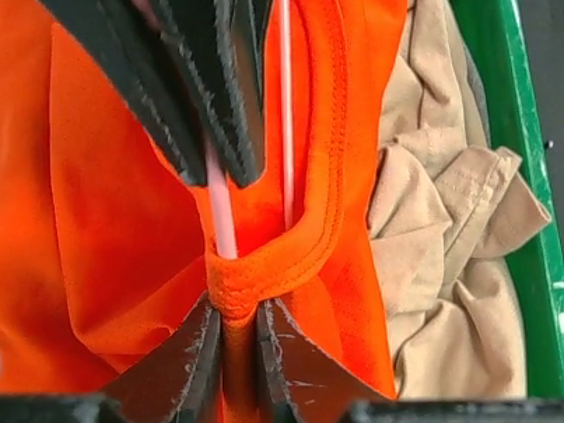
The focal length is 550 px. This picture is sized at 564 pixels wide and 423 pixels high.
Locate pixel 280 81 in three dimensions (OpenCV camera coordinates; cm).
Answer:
(-0.1, -4.2, 17.9)

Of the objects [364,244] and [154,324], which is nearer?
[154,324]

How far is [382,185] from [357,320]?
6.2 centimetres

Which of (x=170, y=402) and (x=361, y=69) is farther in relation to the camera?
(x=361, y=69)

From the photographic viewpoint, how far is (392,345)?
0.258 m

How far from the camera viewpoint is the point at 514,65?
0.274 m

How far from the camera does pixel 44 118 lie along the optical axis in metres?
0.206

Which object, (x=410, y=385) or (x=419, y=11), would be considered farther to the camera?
(x=419, y=11)

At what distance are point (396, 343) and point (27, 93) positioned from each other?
0.195 metres

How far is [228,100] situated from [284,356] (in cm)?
4.7

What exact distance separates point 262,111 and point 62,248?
119 millimetres

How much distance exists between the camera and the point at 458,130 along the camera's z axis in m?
0.272

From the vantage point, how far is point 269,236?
150 millimetres

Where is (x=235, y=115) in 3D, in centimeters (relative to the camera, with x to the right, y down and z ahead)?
(-0.9, -1.8, 10.2)

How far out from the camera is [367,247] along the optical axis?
0.790 ft

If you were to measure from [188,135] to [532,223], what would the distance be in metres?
0.196

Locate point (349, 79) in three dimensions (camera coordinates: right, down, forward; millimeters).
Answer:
(25, -49, 209)

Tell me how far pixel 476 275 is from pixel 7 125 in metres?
0.220

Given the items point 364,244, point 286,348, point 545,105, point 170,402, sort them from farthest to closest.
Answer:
point 545,105 > point 364,244 > point 286,348 > point 170,402

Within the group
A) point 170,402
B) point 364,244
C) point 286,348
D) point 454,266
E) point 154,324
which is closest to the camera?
point 170,402

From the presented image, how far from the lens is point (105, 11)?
8.3 centimetres

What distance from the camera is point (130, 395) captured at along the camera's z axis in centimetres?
7.7

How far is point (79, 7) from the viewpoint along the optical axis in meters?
0.082
